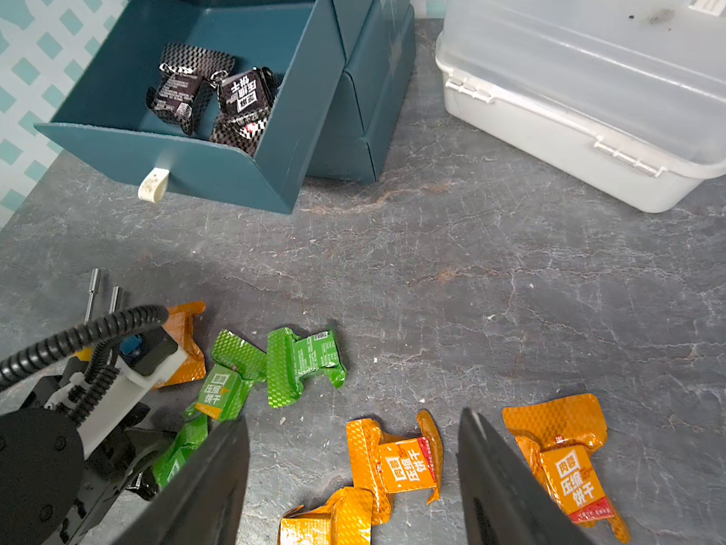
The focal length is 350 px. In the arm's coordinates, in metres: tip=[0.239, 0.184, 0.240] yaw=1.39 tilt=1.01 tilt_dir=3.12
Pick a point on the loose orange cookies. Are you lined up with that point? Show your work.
Loose orange cookies: pixel (396, 464)
Going straight down, the gripper lands at: (411, 460)
Offset right in the picture ≈ -0.012 m
Offset up in the picture ≈ -0.002 m
Picture right, in the arm's axes = (cos(yaw), sin(yaw)) = (cos(1.39), sin(1.39)) = (0.180, 0.984)
Picture up, in the arm's axes = (-sin(yaw), cos(yaw)) = (-0.984, 0.180)
Move = offset right * picture right + offset up * picture up = -0.012 * (0.180, 0.984) + (-0.002) * (-0.984, 0.180) = (0.000, -0.012) m
Goal = tip + move = (0.239, 0.184) + (0.000, -0.012) = (0.239, 0.172) m
Distance to move = sqrt(0.000^2 + (-0.012)^2) = 0.012 m
Lined up (within 0.02 m)? 0.012 < 0.02, so yes
